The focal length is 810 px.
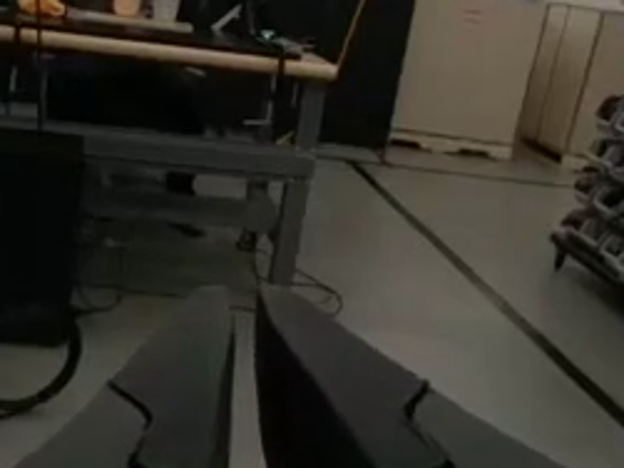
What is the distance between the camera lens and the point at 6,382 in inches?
75.36

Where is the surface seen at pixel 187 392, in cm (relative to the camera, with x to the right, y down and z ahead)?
(-1.1, 1.4, 7.3)

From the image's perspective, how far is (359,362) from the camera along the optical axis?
8.3 centimetres

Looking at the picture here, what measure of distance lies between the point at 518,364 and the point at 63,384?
1.40 meters

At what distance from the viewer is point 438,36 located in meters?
4.94

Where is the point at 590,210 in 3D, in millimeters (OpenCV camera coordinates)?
(1178, -109, 3714)

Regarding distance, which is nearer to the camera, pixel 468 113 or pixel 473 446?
pixel 473 446

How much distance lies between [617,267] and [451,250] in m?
0.63

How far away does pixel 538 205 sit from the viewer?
14.513ft

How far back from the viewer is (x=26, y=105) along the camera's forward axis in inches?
91.95

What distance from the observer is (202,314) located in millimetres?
94

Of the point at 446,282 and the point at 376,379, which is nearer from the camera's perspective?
the point at 376,379

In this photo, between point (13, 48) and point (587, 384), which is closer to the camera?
point (13, 48)

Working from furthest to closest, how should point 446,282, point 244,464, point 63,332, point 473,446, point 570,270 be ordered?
1. point 570,270
2. point 446,282
3. point 63,332
4. point 244,464
5. point 473,446

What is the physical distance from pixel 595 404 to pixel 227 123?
4.535ft

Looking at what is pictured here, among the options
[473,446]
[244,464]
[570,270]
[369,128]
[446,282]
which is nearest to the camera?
[473,446]

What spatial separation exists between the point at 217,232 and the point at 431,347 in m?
0.93

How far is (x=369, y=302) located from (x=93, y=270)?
93.9 centimetres

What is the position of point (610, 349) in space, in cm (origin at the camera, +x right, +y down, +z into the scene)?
(96.0, 37.6, 285.8)

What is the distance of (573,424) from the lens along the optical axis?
2340mm

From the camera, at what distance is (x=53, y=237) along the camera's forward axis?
2.15 meters

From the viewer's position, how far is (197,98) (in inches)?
100.36
